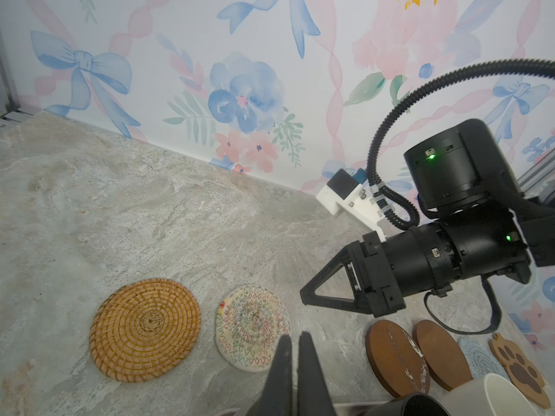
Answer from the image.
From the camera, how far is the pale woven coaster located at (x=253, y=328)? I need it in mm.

308 mm

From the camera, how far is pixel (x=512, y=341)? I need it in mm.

492 mm

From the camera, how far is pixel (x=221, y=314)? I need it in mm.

305 mm

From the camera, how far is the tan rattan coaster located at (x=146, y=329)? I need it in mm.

265 mm

